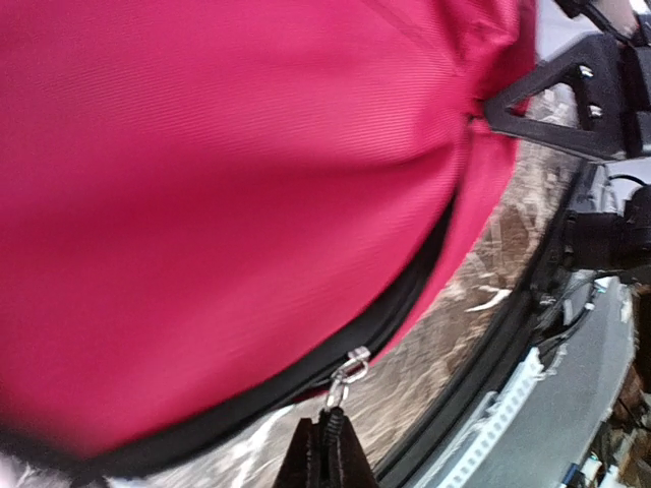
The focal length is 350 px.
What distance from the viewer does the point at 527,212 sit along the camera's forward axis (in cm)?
29.2

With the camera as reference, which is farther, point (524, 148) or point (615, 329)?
point (615, 329)

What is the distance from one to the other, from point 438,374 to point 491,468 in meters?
0.173

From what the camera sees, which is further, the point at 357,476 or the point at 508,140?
the point at 508,140

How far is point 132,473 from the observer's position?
14.6 centimetres

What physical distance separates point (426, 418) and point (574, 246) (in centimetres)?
23.3

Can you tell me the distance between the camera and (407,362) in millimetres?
231

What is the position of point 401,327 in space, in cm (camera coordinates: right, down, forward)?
(4.6, 4.5, 18.2)

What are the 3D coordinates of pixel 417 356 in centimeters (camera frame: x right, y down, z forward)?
(7.2, 8.0, 23.5)

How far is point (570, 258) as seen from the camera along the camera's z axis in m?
0.304

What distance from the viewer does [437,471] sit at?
0.821 ft

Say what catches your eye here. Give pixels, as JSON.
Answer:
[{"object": "metal ring", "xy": [347, 373]}]

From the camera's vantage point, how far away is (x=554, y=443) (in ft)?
1.178

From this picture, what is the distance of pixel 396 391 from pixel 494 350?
113 millimetres

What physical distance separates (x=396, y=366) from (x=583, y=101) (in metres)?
0.202

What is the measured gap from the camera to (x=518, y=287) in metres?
0.287

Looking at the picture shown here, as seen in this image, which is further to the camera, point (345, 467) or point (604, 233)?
point (604, 233)

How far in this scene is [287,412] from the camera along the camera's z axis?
193 mm
